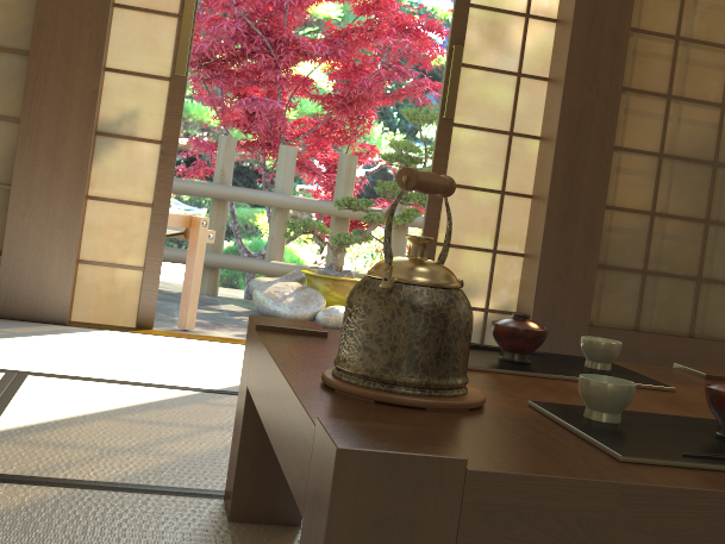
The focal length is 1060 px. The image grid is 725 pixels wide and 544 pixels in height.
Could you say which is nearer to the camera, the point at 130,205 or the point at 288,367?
the point at 288,367

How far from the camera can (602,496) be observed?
3.48 ft

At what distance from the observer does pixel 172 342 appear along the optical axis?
3.85 metres

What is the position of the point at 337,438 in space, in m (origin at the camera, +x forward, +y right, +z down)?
(1.04, -0.02, 0.16)

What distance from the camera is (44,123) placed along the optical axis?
385 centimetres

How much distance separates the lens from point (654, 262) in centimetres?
445

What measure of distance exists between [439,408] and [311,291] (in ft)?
15.5

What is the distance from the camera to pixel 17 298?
389 centimetres

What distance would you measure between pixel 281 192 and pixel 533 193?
2.71 metres

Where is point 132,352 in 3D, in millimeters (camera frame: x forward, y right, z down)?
(3504, -753, 264)

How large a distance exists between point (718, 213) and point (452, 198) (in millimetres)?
1158

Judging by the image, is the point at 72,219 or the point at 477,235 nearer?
the point at 72,219

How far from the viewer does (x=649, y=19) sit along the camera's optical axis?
4.36 meters

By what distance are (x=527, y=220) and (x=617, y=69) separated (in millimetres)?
724

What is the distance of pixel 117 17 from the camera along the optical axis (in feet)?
13.3

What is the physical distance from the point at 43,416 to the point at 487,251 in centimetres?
235

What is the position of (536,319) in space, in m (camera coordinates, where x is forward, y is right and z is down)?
(4.27, 0.70, 0.19)

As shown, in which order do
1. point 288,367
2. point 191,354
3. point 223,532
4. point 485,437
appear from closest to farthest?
point 485,437 < point 288,367 < point 223,532 < point 191,354

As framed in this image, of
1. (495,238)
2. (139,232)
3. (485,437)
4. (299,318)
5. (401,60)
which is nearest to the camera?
(485,437)

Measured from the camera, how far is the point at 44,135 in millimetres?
3858

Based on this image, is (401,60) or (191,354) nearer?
(191,354)

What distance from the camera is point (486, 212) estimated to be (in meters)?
4.41

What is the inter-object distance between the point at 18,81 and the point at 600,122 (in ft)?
7.45
